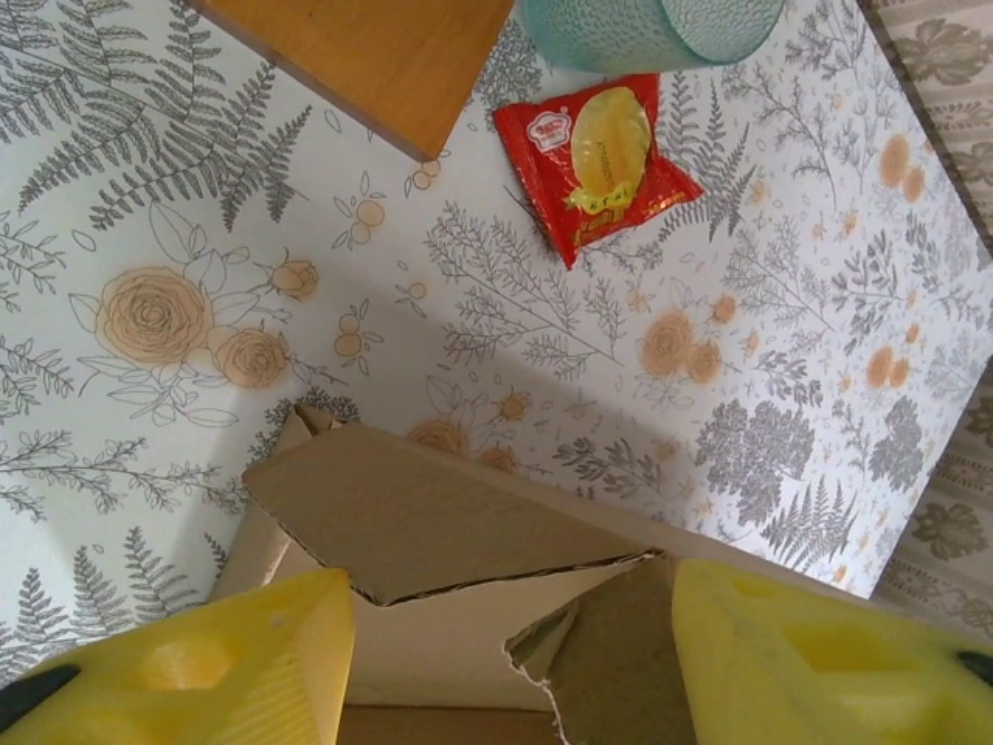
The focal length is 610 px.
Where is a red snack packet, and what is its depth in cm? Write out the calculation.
Position in the image: (595, 174)
Edges: (573, 94), (632, 226)
Size in pixels = √((632 − 573)² + (226 − 94)²) = 145 px
True size ≈ 7.6 cm
Distance from the camera = focal length × true size / size in pixels = 610 × 7.6 / 145 = 32.0 cm
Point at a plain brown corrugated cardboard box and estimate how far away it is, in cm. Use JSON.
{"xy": [425, 666], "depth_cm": 35.0}
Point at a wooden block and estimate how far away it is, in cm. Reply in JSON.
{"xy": [397, 62], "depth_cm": 24.6}
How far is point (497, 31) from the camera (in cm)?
26.4
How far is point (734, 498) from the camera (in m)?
0.483
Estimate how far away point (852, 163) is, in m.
0.450
